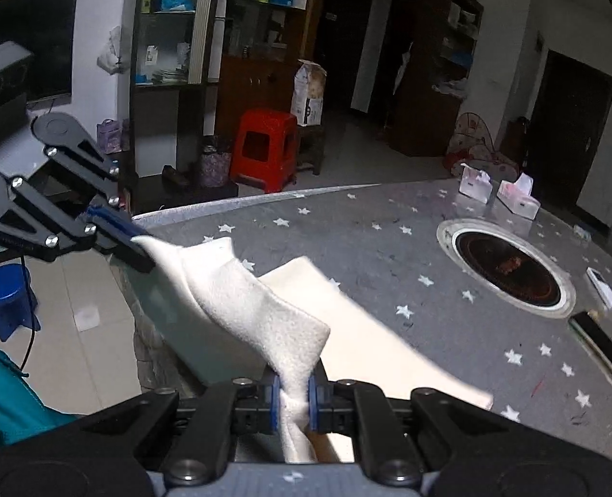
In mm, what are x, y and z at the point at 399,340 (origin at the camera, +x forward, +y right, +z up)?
(370, 102, -98)

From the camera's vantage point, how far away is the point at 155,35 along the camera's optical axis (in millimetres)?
1410

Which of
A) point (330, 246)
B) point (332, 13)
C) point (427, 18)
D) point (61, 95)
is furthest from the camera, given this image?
point (332, 13)

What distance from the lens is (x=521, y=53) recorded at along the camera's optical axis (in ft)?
10.69

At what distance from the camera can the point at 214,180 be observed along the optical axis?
2039 millimetres

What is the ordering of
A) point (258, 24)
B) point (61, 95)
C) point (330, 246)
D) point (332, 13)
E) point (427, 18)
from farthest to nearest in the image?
point (332, 13) > point (427, 18) > point (258, 24) > point (61, 95) > point (330, 246)

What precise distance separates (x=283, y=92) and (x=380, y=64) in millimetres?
3029

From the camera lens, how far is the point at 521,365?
373mm

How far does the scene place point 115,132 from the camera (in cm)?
168.1

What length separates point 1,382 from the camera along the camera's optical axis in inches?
8.37

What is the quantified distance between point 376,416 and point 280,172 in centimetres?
222.5

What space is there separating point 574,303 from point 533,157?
4.62 m

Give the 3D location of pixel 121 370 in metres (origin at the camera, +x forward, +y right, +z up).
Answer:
(0.997, -0.598, -0.385)

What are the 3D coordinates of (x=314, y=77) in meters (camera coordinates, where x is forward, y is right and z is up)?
(2.260, 0.067, 1.179)

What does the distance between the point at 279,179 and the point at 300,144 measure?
393mm

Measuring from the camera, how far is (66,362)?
956 millimetres

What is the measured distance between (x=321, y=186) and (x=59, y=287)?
185.2cm

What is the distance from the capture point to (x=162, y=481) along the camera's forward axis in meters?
0.05

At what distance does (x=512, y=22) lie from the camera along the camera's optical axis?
10.217 feet

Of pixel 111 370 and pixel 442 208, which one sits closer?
pixel 442 208

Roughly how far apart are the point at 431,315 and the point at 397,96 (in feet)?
13.48

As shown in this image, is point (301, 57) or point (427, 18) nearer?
point (301, 57)

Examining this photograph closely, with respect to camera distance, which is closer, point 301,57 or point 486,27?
point 301,57
